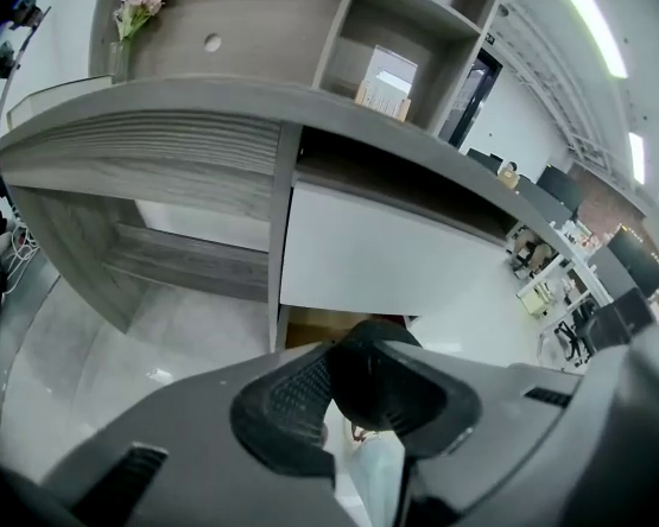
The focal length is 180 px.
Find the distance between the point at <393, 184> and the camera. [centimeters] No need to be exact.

10 centimeters

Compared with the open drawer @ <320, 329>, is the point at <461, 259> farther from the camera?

Nope

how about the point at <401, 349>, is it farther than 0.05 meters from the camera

Yep

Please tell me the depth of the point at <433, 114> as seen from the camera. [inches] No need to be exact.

11 inches

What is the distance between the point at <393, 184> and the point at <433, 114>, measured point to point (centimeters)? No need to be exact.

37 centimeters

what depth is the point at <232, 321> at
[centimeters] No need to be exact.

64 centimeters

